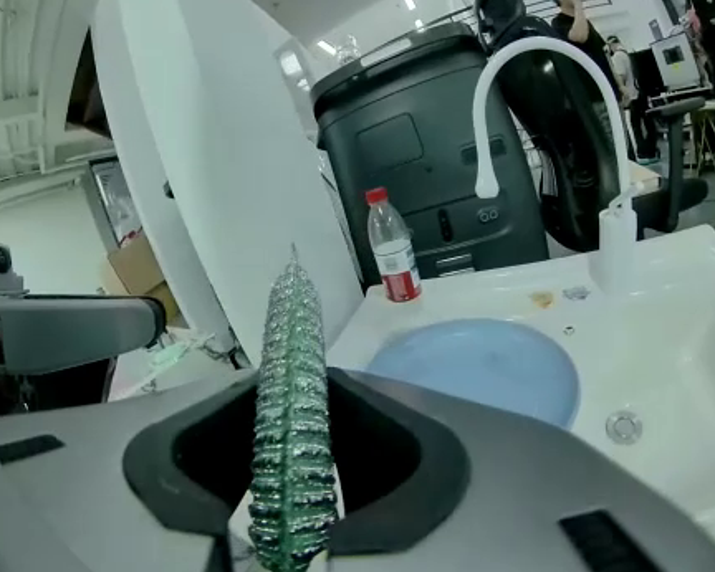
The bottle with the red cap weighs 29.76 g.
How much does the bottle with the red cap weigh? The bottle with the red cap weighs 29.76 g.
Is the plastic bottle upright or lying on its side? Upright
How far does the camera sit from the surface at (283, 187) in cm? Roughly 40.5 centimetres.
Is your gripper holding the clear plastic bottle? No, it isn't.
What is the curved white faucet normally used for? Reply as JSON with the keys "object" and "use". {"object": "faucet", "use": "running water into the sink"}
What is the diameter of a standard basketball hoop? A standard basketball hoop is 18 inches, or about 46 cm, in diameter.
Could you estimate how far the surface at (138, 240) is from the camera in cm? Roughly 94.6 centimetres.
Depth of the plate at (477, 374) from the viewer in cm? Roughly 32.7 centimetres.
